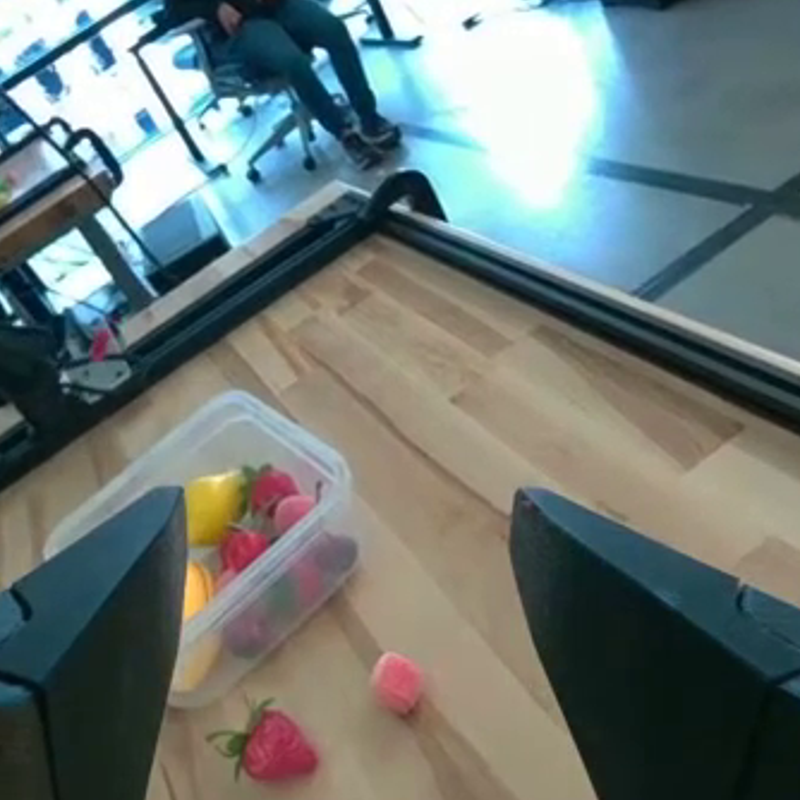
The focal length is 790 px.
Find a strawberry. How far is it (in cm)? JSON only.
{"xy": [269, 750], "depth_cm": 36.4}
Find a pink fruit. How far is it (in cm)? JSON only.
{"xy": [398, 674], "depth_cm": 36.6}
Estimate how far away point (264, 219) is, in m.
3.30
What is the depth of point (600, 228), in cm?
208.3
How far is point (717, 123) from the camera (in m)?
2.21
